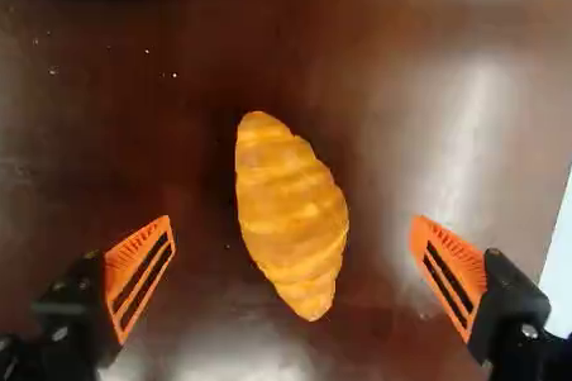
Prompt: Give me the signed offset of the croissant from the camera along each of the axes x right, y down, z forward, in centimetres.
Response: (0.0, 2.5, 17.0)

